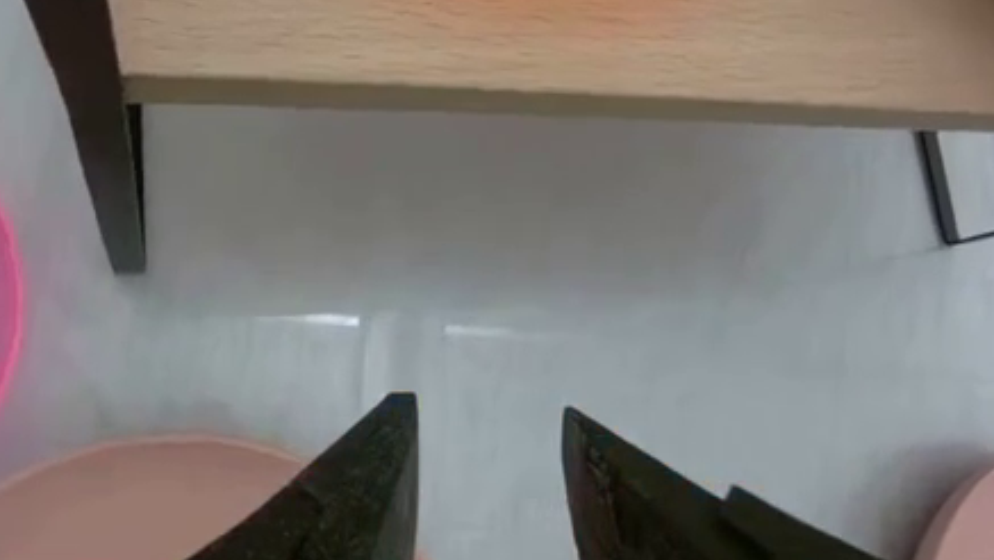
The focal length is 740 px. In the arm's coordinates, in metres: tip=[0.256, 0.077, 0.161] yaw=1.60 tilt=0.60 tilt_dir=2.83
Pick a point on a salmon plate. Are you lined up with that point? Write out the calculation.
Salmon plate: at (98, 517)
Where the gripper would land if it went straight down: (334, 434)
Error right in the image: about -0.078 m
Error up in the image: about -0.028 m
Image right, in the arm's axes = (cos(yaw), sin(yaw)) = (cos(1.60), sin(1.60)) = (-0.029, 1.000)
Image up, in the arm's axes = (-sin(yaw), cos(yaw)) = (-1.000, -0.029)
Move = error right * image right + error up * image up = -0.078 * (-0.029, 1.000) + (-0.028) * (-1.000, -0.029) = (0.030, -0.077) m
Target = tip + move = (0.256, 0.077) + (0.030, -0.077) = (0.286, 0.000) m
Length of the move = sqrt(0.030^2 + (-0.077)^2) = 0.083 m
Lined up (within 0.02 m)? 0.083 >= 0.02, so no
